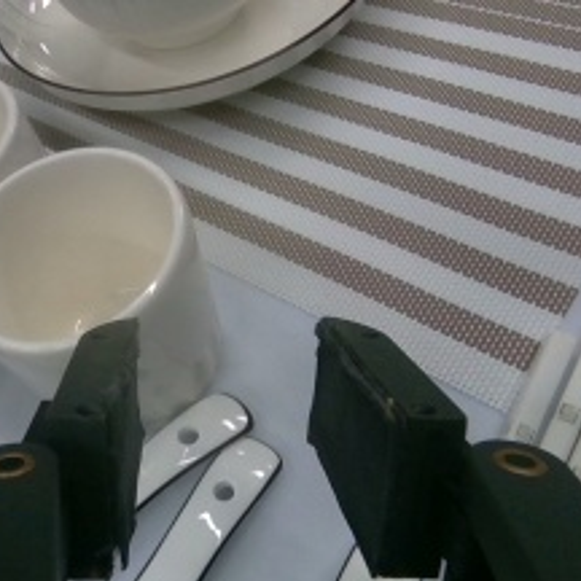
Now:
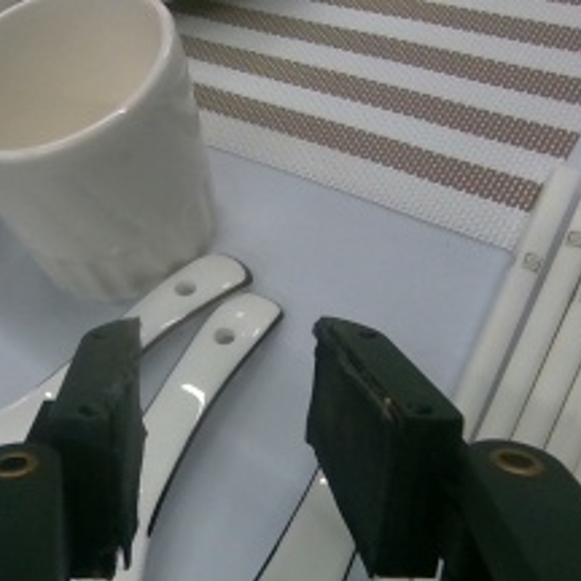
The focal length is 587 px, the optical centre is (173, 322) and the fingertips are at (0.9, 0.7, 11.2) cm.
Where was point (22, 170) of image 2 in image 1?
[27, 361]
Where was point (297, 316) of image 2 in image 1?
[295, 467]
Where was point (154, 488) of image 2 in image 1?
out of view
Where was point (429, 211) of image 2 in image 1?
[428, 361]
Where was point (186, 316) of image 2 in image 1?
[188, 466]
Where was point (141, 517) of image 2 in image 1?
out of view
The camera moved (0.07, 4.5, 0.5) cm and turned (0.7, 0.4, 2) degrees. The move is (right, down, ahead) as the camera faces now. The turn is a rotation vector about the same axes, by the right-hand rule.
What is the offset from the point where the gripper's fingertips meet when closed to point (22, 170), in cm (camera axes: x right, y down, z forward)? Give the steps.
Same point in image 1: (27, 361)
Lens distortion: small
Without the rotation = (27, 361) rotated by (-0.7, -0.4, -2) degrees = (24, 373)
Shift in y = 373 − 170 = 203 px
Pixels from centre = 373 − 322 = 51 px
Depth = (focal length × move down − pixels from centre × move ahead) / shift = (587 × 4.5 − 51 × 0.5) / 203 = (2641.5 − 25.5) / 203 = 2616 / 203 = 12.9 cm
Right of the camera = (x − centre x) × depth / focal length = (22 − 173) × 12.9 / 587 = -3.3 cm
Down from the camera = (y − centre y) × depth / focal length = (170 − 322) × 12.9 / 587 = -3.3 cm
Offset = (right, down, depth) − fingertips = (-3.3, -3.3, 12.9) − (0.9, 0.7, 11.2) = (-4.2, -4.0, 1.7) cm
Would closing now pinch that exact spot? no
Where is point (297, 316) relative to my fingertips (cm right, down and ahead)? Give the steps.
Same point in image 1: (295, 467)
Lens distortion: small
Without the rotation = (295, 467) rotated by (-0.7, -0.4, -2) degrees = (296, 470)
Shift in y = 470 − 316 = 154 px
Pixels from centre = 470 − 322 = 148 px
Depth = (focal length × move down − pixels from centre × move ahead) / shift = (587 × 4.5 − 148 × 0.5) / 154 = (2641.5 − 74) / 154 = 2567.5 / 154 = 16.7 cm
Right of the camera = (x − centre x) × depth / focal length = (297 − 173) × 16.7 / 587 = 3.5 cm
Down from the camera = (y − centre y) × depth / focal length = (316 − 322) × 16.7 / 587 = -0.2 cm
Offset = (right, down, depth) − fingertips = (3.5, -0.2, 16.7) − (0.9, 0.7, 11.2) = (2.6, -0.9, 5.5) cm
Would closing now pinch that exact spot? no
